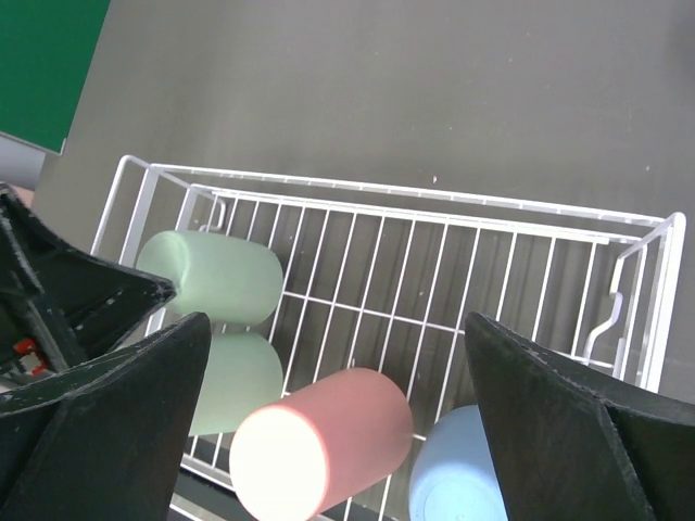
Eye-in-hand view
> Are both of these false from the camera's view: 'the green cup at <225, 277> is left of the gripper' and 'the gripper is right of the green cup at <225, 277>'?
no
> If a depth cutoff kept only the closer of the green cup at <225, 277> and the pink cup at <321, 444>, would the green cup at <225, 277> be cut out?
yes
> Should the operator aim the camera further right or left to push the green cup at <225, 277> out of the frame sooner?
right
